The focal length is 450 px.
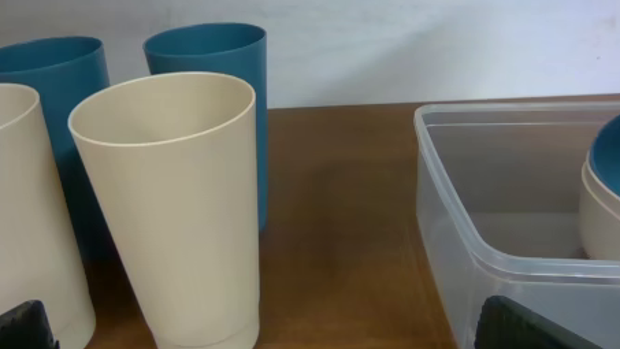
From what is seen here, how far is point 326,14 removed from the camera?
22.41 inches

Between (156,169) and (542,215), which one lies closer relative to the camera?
(156,169)

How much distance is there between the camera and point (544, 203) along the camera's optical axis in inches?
15.96

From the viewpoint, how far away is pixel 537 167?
38.6 cm

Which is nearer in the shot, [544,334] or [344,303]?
[544,334]

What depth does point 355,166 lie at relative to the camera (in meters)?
0.49

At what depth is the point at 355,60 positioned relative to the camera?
60.4 centimetres

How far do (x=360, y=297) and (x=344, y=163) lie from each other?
0.19 metres

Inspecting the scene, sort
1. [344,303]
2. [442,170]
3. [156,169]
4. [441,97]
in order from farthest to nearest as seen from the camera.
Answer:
[441,97] > [344,303] > [442,170] > [156,169]

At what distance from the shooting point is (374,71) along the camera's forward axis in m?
0.61

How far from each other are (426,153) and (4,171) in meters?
0.25

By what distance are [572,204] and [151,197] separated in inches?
14.48

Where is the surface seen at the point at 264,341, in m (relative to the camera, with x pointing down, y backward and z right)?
(0.110, -0.294, -0.030)

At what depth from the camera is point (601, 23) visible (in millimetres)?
598

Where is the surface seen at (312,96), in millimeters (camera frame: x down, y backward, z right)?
(-110, -626, 2)

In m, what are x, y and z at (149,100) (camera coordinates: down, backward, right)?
(-0.042, -0.246, -0.092)

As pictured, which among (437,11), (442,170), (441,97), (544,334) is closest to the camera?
(544,334)

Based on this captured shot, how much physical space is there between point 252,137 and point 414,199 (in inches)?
10.13

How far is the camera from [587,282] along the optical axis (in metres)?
0.22

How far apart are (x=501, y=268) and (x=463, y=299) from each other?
0.179 feet

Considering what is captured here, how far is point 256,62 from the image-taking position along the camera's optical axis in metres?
0.30

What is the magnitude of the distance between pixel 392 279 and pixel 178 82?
0.21 metres

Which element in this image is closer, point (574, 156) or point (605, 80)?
point (574, 156)
